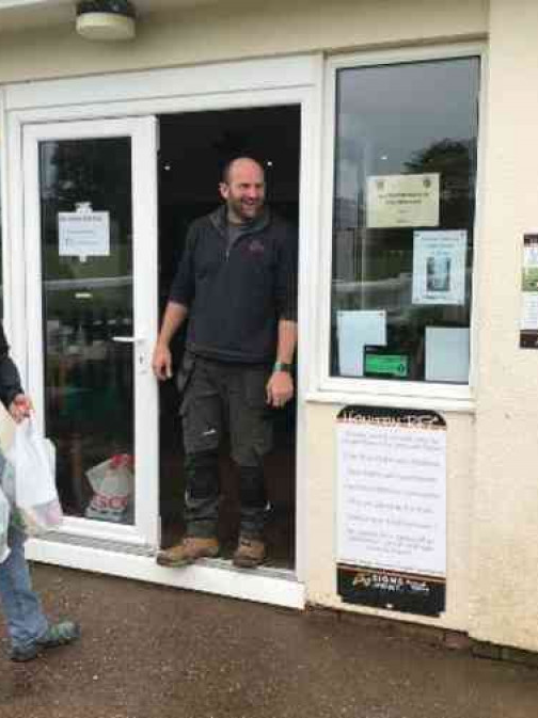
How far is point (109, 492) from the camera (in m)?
4.441
